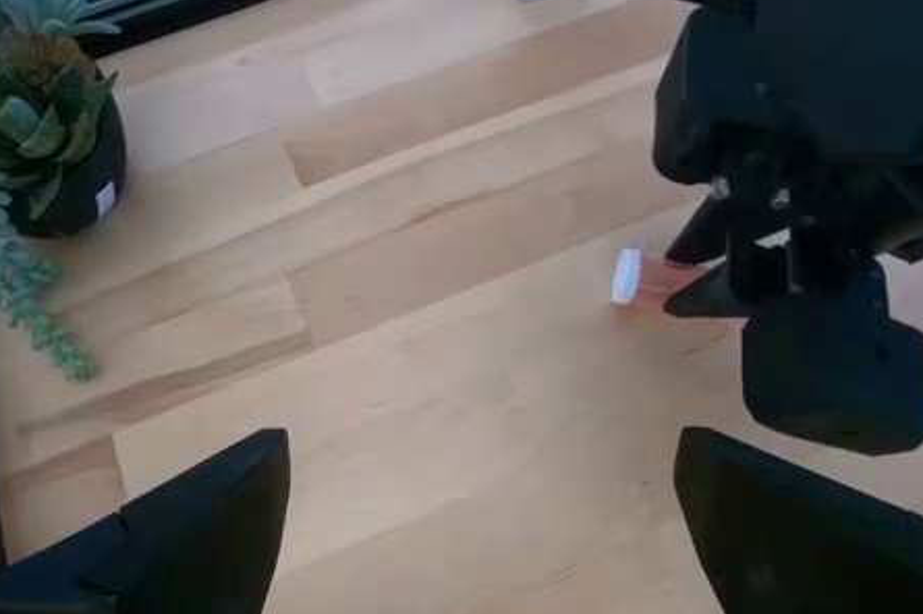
What is the lateral distance, with direction, from the gripper tips to the white cap?
=> 96 mm to the right
Please tell me the depth of the white cap as seen from the camera.
=> ~338 mm
